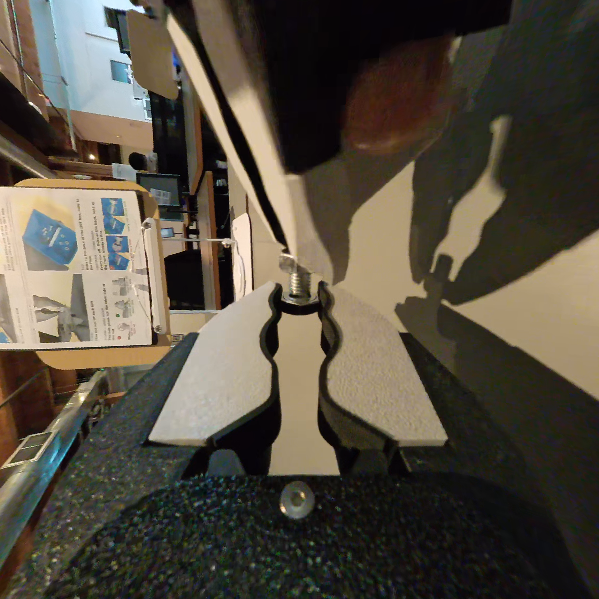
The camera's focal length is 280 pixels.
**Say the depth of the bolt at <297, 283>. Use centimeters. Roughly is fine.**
It's 12 cm away.

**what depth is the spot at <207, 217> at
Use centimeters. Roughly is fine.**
About 169 cm.

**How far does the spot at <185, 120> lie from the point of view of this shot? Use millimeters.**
The spot at <185, 120> sits about 1988 mm away.

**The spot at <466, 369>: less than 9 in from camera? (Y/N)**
Y

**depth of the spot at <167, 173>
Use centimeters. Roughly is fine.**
Looks like 228 cm.

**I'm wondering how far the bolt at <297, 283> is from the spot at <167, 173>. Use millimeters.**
They're about 2601 mm apart.

